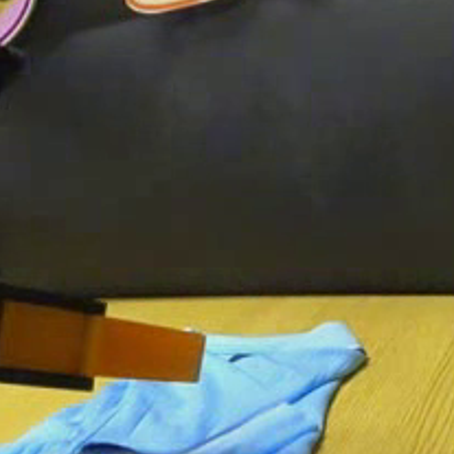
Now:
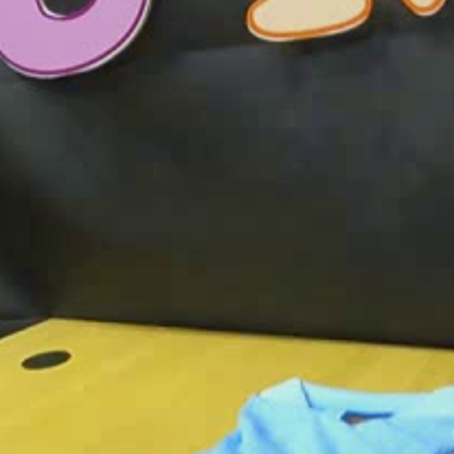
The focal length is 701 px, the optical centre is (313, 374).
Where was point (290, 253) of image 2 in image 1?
[182, 215]
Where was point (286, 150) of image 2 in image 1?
[169, 116]
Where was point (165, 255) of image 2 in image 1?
[67, 228]
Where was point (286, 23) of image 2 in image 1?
out of view
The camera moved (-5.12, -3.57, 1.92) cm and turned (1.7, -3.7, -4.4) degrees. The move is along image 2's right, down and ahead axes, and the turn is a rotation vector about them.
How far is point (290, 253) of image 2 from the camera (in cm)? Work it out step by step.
Match in image 1: (182, 215)
Lens distortion: too large to triangulate
Estimated depth: about 67.3 cm
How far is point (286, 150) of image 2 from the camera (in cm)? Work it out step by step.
Match in image 1: (169, 116)
Lens distortion: too large to triangulate
Estimated depth: about 62.2 cm
